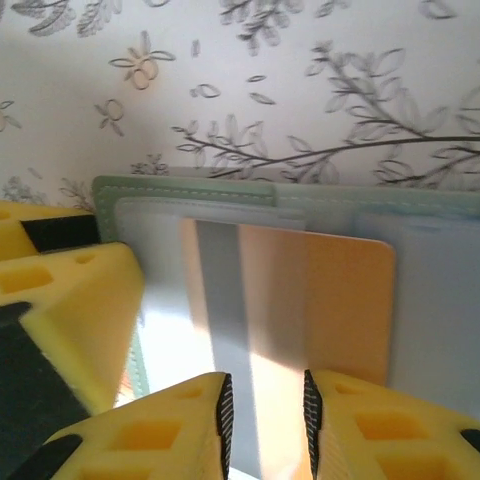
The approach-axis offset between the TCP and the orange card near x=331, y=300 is 0.6 cm.
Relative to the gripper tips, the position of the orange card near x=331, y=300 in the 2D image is higher.
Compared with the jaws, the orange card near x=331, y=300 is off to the right.
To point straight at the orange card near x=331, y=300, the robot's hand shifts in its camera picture up.
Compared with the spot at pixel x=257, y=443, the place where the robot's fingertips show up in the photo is higher.
